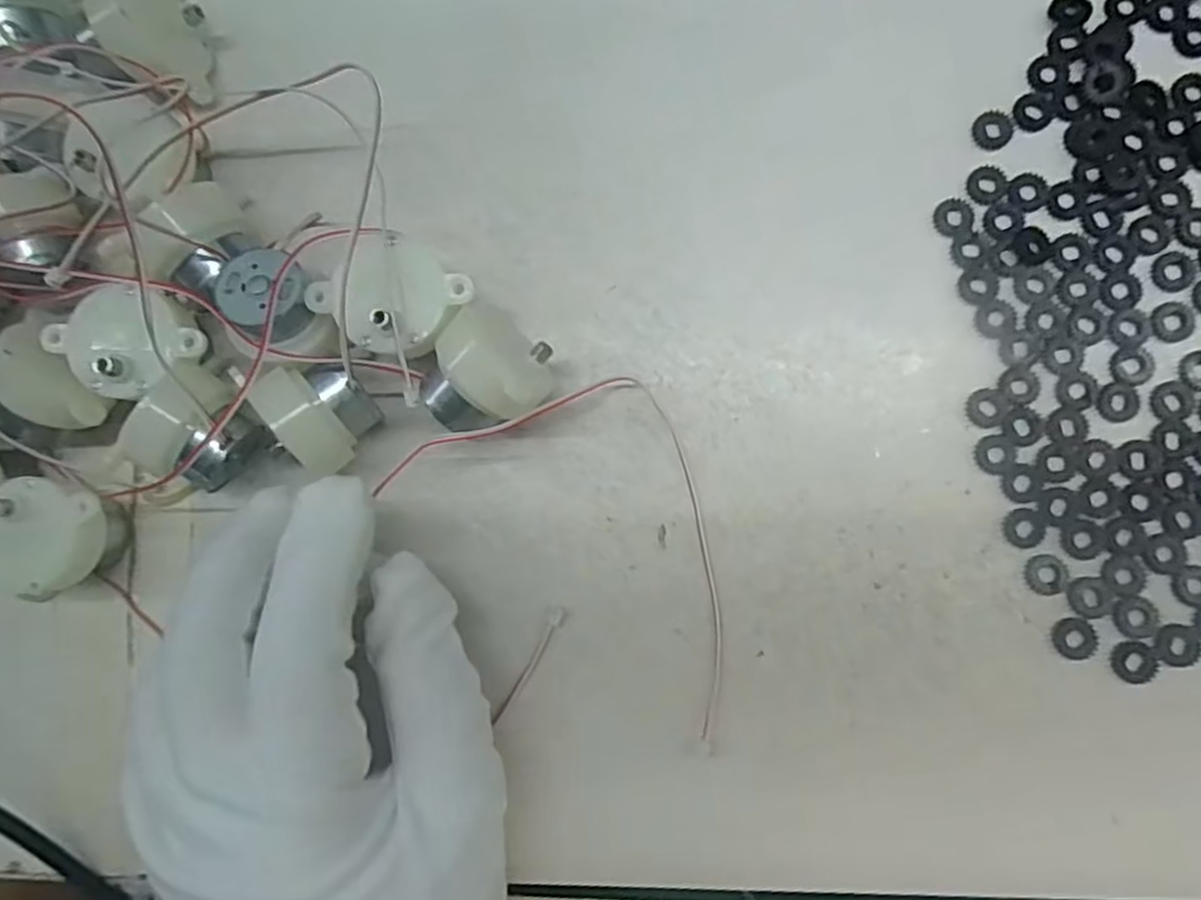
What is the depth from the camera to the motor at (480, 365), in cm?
20.2
